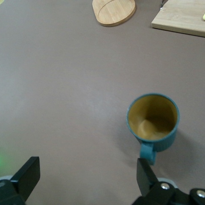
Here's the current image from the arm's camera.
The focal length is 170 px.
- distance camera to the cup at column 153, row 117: 35.6 cm
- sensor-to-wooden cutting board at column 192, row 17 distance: 42.9 cm
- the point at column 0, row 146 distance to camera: 47.7 cm
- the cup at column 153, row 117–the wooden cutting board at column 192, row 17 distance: 28.8 cm
